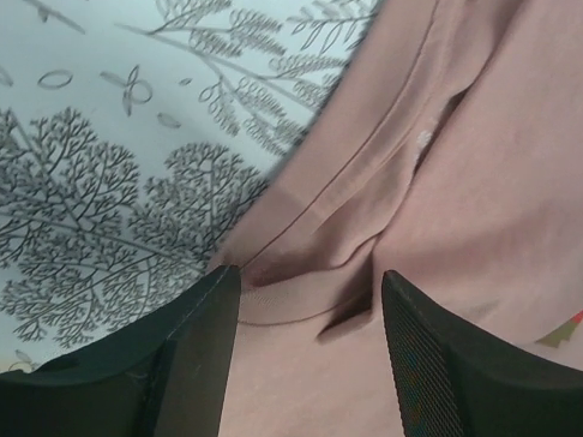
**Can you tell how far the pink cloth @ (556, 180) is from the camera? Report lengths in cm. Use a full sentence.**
The camera sees the pink cloth @ (556, 180) at a depth of 21.0 centimeters.

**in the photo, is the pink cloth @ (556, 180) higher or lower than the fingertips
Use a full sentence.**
The pink cloth @ (556, 180) is higher in the photo.

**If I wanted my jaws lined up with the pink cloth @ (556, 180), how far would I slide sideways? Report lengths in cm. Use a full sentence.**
The left/right gap between the gripper fingers and the pink cloth @ (556, 180) measures 11.1 centimeters right.

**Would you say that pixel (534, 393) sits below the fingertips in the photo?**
Yes.

